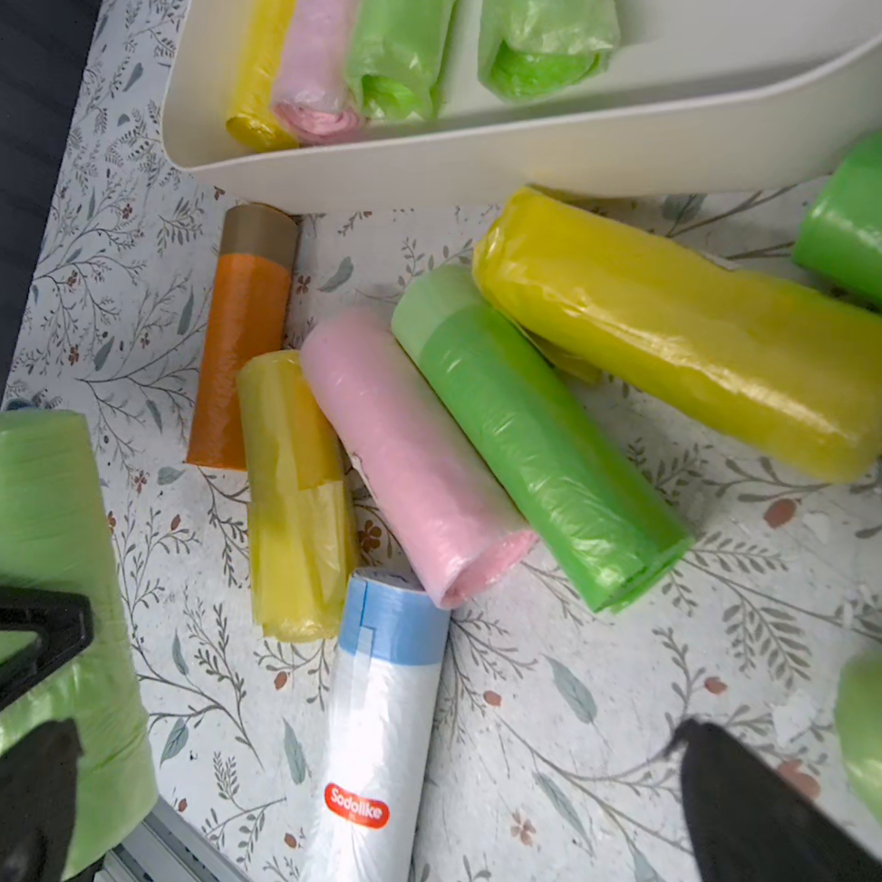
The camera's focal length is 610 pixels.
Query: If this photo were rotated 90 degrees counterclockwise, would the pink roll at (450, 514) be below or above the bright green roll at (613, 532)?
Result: Below
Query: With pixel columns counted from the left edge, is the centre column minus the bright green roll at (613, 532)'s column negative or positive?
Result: Negative
